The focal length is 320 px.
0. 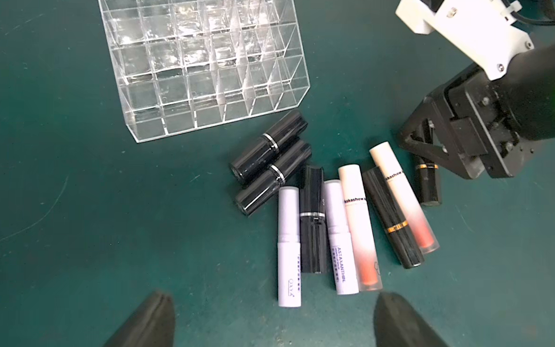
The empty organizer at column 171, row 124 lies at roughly 26.2 cm from the camera.
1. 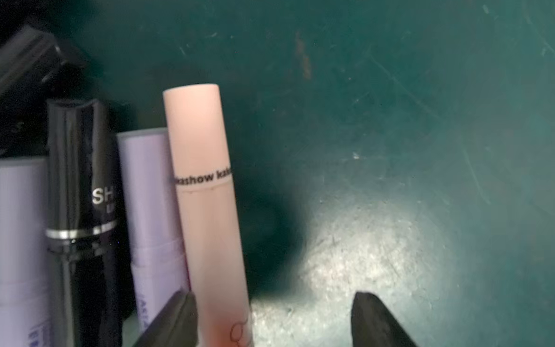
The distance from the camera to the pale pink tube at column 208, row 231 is 10.6 cm.
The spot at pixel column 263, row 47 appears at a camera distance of 11.4 cm.
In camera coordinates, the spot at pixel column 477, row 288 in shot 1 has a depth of 14.1 cm.
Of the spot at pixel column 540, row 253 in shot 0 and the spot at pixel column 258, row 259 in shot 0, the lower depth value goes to the spot at pixel column 258, row 259 in shot 0.
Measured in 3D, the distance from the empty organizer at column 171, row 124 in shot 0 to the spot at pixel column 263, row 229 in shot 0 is 11.2 cm.
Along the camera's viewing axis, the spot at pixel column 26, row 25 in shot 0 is 25.6 cm out.
